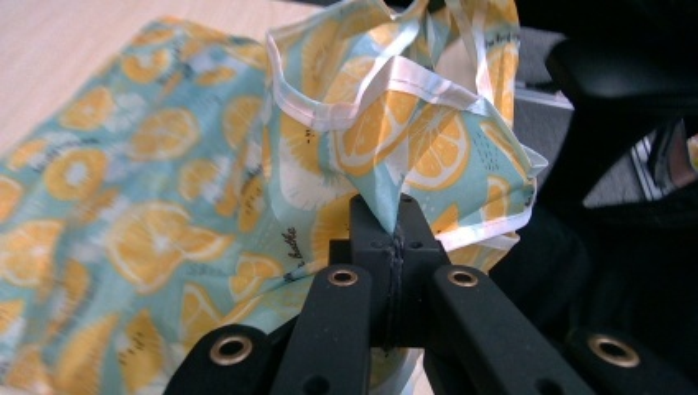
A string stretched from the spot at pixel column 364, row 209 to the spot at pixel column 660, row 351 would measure 30.7 centimeters.
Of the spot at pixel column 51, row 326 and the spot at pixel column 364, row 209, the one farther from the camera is the spot at pixel column 51, row 326.
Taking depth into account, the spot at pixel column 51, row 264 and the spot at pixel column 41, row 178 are 8.7 centimeters apart.
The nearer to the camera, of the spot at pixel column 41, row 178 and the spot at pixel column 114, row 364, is the spot at pixel column 114, row 364.
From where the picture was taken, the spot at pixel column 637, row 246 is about 33.7 centimeters away.
